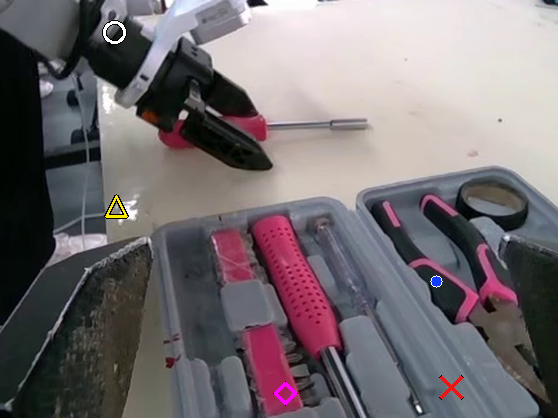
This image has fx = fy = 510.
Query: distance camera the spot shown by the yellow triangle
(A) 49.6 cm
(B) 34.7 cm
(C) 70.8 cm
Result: B
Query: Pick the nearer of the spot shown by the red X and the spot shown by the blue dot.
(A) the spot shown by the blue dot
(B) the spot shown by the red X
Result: B
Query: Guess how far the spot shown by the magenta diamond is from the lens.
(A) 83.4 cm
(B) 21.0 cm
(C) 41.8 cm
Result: B
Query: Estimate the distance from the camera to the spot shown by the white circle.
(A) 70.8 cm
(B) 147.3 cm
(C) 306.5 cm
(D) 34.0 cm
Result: D
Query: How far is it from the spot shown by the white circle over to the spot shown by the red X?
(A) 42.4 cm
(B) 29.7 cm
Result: B
